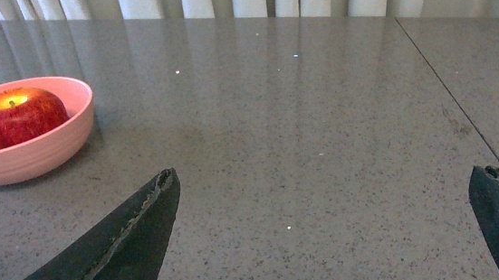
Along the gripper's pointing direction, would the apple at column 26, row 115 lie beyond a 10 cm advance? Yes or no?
Yes
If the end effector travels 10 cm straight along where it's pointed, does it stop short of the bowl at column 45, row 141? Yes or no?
Yes
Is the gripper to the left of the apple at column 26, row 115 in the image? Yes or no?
No
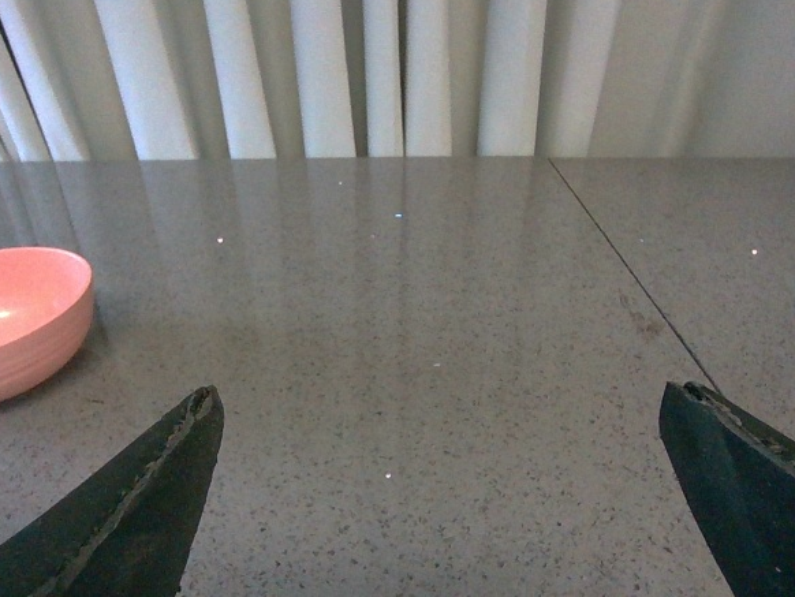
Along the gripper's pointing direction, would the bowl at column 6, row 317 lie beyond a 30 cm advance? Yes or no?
No
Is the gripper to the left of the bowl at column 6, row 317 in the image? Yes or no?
No
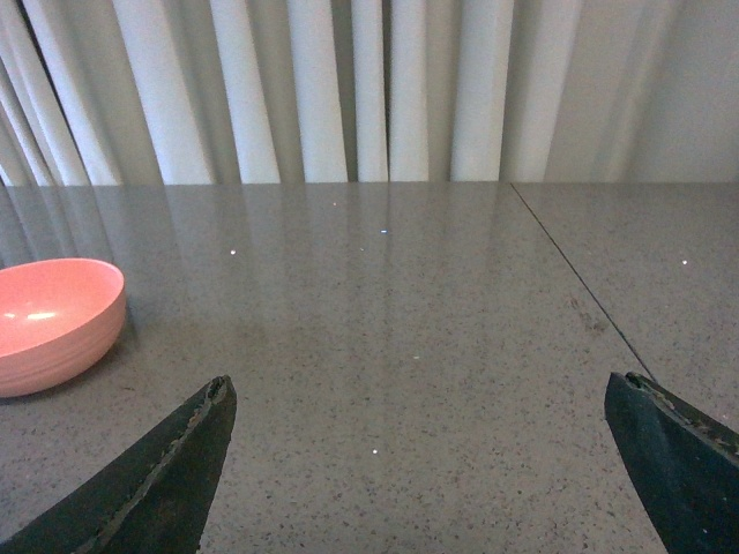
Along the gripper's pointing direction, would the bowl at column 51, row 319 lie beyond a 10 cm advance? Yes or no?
Yes
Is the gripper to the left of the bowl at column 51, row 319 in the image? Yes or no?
No
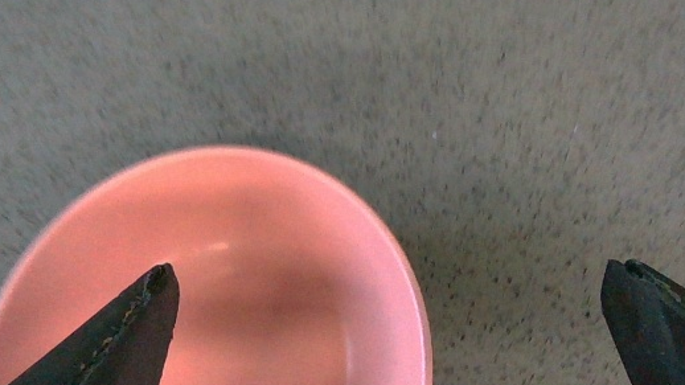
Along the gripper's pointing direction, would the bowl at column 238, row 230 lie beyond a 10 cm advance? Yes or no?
No
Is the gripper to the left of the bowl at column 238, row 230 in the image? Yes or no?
No
